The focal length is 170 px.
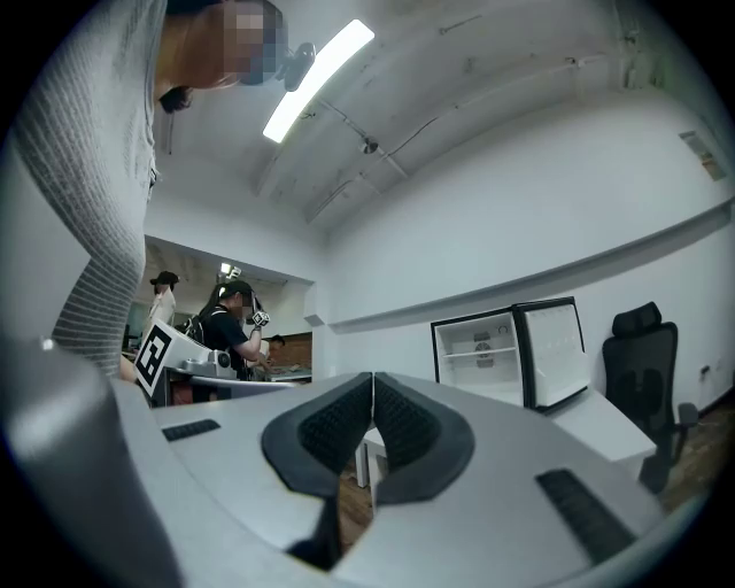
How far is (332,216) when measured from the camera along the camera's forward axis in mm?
2658

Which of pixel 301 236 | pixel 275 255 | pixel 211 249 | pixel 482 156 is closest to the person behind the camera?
pixel 482 156

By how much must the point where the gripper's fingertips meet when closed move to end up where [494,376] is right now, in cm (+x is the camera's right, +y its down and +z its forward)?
(67.3, 40.7, 66.1)

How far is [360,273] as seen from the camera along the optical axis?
218.8 centimetres

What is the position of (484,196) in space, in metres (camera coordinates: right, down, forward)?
(0.996, -0.824, 1.264)

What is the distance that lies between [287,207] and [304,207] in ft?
0.94

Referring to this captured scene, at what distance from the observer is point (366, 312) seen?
1.97 m

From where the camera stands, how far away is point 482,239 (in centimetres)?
123.7

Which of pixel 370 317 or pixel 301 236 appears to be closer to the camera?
pixel 370 317

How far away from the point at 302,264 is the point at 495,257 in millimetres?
2406

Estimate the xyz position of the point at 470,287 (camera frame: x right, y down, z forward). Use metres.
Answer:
(0.782, -0.024, 1.260)

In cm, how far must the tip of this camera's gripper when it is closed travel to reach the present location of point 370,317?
191.1

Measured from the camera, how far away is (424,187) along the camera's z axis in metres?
1.74

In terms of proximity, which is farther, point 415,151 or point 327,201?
point 327,201

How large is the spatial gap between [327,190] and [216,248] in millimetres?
1697

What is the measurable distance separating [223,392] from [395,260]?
5.959 feet

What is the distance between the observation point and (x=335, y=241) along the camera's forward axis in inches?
109.68

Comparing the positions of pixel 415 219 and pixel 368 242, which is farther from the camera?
pixel 368 242

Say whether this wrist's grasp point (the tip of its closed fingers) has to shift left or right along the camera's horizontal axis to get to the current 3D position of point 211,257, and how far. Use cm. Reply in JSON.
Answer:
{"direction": "left", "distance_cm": 195.0}

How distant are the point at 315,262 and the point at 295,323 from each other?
1.46m

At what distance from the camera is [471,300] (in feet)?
4.37

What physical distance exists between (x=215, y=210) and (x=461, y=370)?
304.3cm

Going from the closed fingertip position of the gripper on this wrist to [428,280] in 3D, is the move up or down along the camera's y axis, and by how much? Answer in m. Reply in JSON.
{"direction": "up", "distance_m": 0.142}

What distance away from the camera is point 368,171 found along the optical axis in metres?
1.81

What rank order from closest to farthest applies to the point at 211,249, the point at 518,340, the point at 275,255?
the point at 518,340 → the point at 211,249 → the point at 275,255

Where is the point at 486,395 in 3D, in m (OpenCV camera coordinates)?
(0.633, 0.575, 0.766)

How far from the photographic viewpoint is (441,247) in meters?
1.49
